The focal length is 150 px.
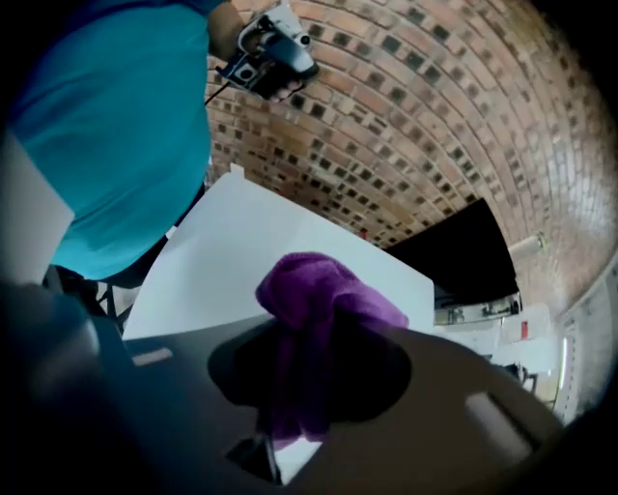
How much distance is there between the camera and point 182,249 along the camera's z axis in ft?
0.755

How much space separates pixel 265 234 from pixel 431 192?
0.653 m

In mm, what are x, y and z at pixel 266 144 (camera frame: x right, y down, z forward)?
(-196, -428, 562)

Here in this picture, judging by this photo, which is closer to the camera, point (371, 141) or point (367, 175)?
point (371, 141)

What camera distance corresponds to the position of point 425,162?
408 mm

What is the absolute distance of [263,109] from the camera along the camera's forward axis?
0.431 metres

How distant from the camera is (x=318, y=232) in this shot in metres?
0.354

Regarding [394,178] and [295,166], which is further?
[295,166]

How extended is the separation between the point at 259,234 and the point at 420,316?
0.545 m

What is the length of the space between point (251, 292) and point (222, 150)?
0.781 m

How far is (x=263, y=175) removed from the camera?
721 millimetres

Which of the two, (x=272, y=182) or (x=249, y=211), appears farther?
(x=272, y=182)

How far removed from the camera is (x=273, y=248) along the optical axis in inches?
11.78

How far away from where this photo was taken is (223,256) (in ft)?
0.842

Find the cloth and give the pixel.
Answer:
(323, 289)

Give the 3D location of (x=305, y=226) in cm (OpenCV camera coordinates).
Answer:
(-1.2, -3.5, 34.7)

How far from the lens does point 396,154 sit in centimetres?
43.4

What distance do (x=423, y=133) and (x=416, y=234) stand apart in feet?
1.712
